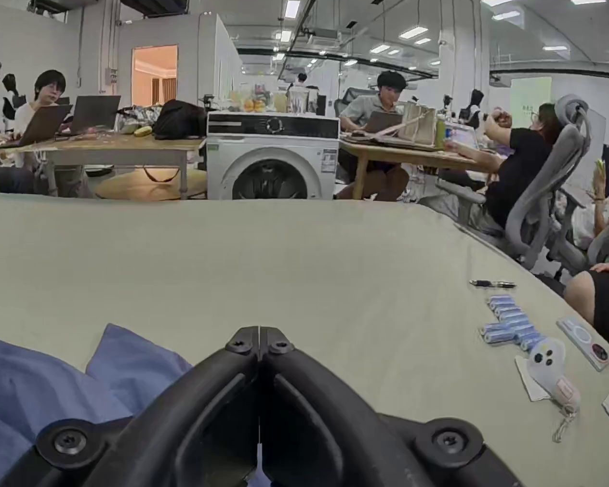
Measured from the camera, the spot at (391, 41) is 636.6 centimetres away.
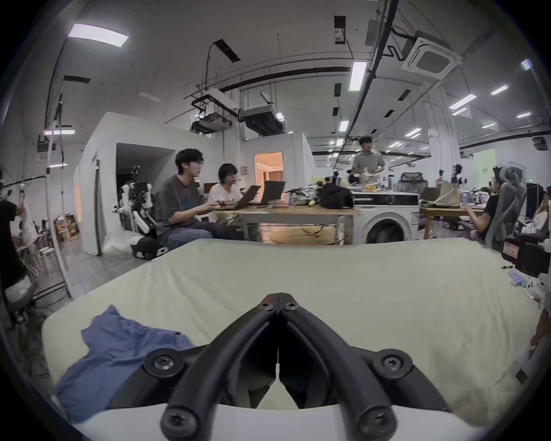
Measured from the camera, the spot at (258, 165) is 644.5 centimetres away.
